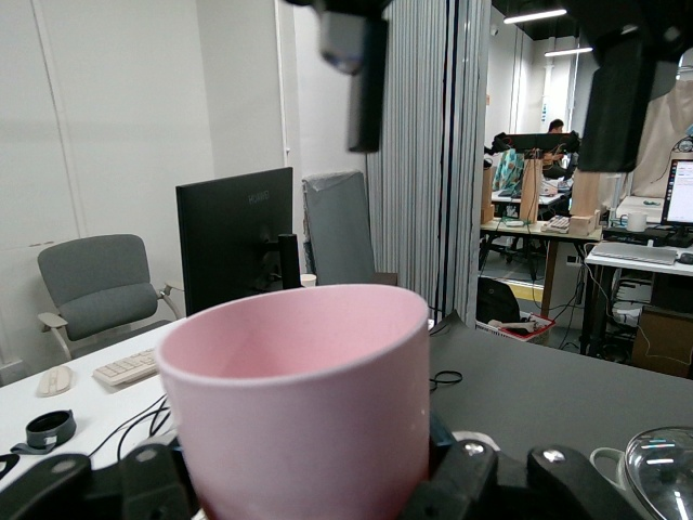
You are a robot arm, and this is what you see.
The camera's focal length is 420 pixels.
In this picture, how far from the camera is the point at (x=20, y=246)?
around 1832 millimeters
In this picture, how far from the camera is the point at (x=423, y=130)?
around 2313 millimeters
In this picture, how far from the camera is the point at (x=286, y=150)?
around 2221 millimeters
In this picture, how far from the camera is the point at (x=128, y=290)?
around 2038 millimeters
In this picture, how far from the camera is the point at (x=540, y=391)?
around 888 millimeters
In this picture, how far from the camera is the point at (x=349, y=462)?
around 89 millimeters
